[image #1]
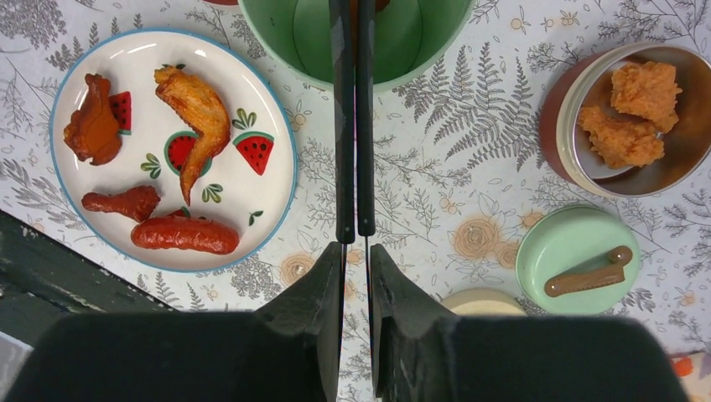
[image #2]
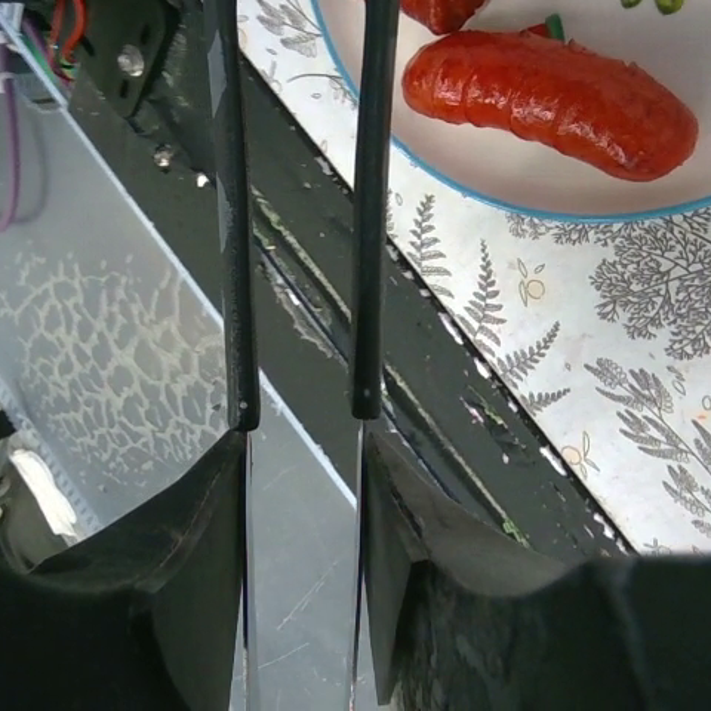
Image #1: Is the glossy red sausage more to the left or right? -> left
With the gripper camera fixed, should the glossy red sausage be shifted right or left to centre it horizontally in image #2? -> left
